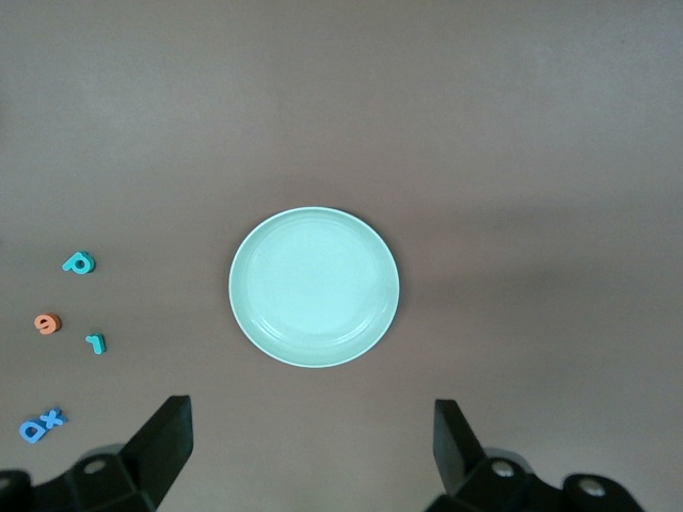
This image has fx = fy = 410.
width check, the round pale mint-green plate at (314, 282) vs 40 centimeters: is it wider No.
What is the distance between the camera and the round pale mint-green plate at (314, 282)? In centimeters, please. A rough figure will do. Approximately 50 centimeters.
